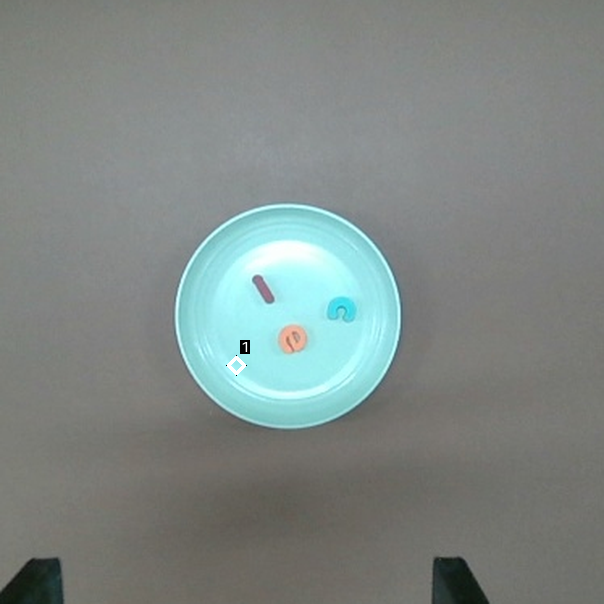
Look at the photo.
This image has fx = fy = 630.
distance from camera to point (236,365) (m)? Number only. 0.570
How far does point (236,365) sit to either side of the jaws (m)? 0.038 left
